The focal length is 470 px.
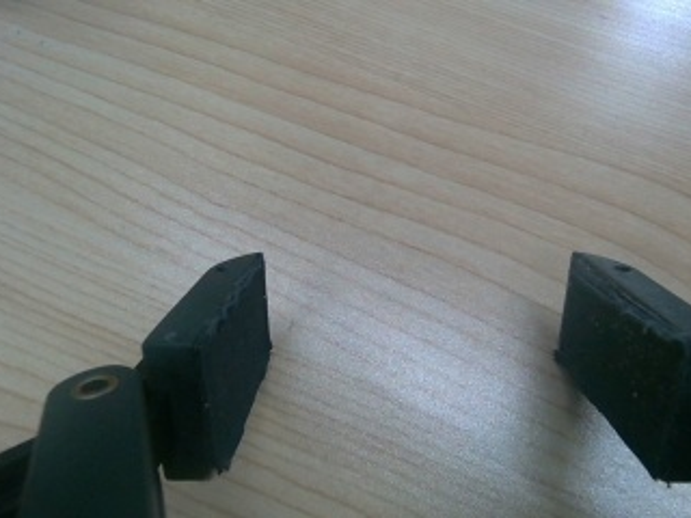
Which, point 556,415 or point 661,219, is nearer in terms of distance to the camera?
point 556,415

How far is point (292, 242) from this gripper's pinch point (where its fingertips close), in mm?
33

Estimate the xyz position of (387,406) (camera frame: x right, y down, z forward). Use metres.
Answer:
(0.009, 0.031, 0.099)

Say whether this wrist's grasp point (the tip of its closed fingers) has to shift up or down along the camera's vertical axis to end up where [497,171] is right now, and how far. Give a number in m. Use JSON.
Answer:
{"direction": "up", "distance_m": 0.031}

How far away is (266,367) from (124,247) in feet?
0.170

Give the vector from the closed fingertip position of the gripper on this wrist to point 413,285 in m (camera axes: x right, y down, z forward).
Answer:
(0.001, 0.000, 0.002)

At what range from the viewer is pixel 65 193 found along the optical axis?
134 millimetres

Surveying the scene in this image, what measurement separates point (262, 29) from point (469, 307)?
0.405 ft

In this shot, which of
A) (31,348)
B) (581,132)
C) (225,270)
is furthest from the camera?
(581,132)

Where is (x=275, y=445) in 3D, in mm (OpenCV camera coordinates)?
(-14, 38, 97)

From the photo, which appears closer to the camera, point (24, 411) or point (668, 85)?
point (24, 411)

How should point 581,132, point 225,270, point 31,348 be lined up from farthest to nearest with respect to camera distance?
point 581,132 > point 31,348 > point 225,270

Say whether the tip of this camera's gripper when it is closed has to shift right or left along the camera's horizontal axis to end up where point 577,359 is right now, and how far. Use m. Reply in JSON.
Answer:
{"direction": "right", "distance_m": 0.028}

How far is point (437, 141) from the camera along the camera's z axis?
5.35 inches

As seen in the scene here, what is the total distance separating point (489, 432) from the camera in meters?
0.095

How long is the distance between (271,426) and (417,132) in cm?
9.0

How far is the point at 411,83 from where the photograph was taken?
0.149 meters

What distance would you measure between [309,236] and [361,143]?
1.36 inches

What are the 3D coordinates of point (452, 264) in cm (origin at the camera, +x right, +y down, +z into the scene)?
(2.7, 0.1, 11.6)

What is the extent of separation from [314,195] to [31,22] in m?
0.133

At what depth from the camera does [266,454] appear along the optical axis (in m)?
0.097

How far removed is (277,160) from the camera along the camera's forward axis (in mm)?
136

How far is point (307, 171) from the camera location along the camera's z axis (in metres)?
0.133

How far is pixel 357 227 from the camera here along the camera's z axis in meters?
0.123

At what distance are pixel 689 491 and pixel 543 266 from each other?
54 mm

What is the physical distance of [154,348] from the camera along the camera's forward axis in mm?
64

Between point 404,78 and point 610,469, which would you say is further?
point 404,78
